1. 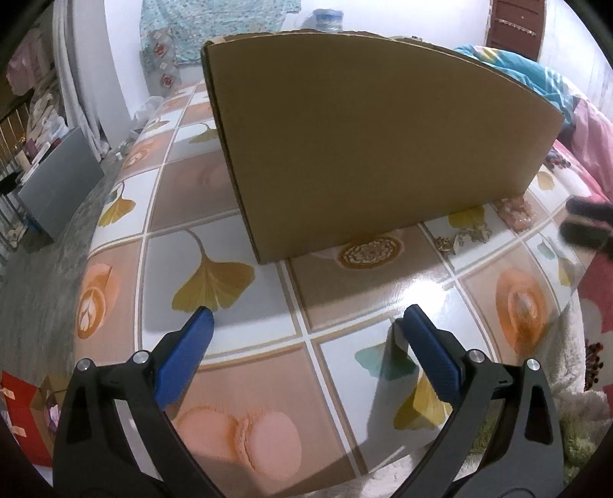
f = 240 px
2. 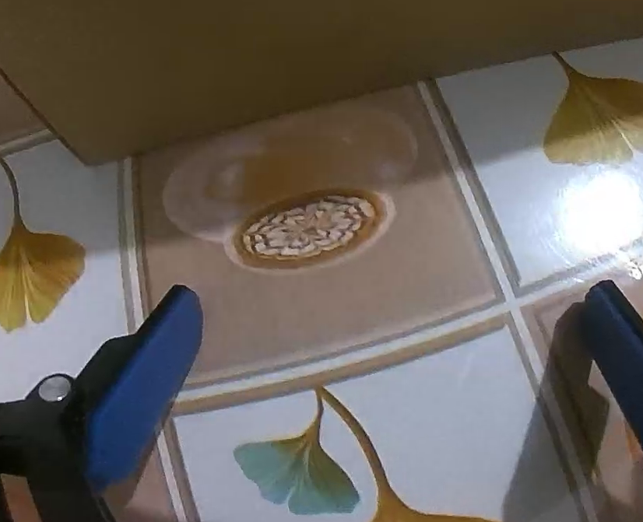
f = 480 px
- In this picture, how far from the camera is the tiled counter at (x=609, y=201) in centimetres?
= 11.9
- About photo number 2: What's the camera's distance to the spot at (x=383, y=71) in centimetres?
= 13.1
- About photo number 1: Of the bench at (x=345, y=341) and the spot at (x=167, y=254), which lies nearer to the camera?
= bench at (x=345, y=341)
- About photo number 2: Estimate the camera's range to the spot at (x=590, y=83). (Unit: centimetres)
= 13.1
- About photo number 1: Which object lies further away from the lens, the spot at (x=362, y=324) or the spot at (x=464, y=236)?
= spot at (x=464, y=236)
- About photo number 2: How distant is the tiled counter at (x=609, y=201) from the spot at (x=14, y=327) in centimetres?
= 18.7
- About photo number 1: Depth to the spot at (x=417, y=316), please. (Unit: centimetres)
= 9.6
